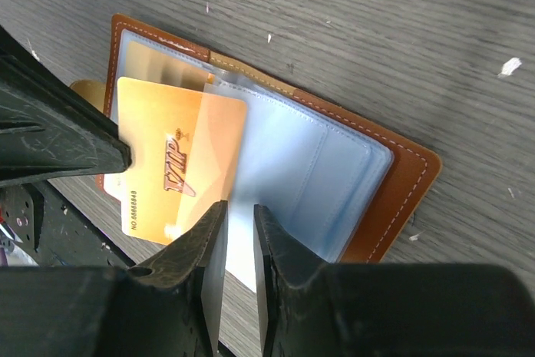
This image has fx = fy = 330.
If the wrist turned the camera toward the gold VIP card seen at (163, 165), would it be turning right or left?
left
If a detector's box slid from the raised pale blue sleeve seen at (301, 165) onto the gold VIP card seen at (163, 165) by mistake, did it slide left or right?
left
